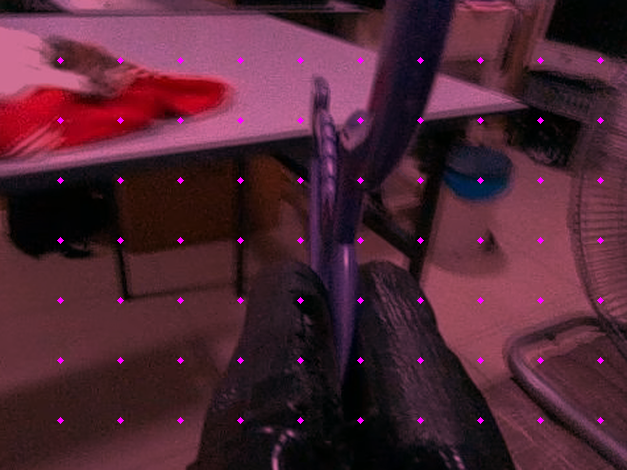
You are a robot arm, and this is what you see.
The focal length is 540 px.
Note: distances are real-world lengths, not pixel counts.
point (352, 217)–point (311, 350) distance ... 2.0 cm.
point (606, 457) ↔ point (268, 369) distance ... 62.3 cm.
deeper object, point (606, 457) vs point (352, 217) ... Point (606, 457).
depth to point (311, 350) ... 6.6 cm.
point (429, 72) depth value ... 5.5 cm.
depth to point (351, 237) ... 7.9 cm.
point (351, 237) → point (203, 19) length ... 103.3 cm.
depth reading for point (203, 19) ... 100.5 cm.
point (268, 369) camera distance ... 6.3 cm.
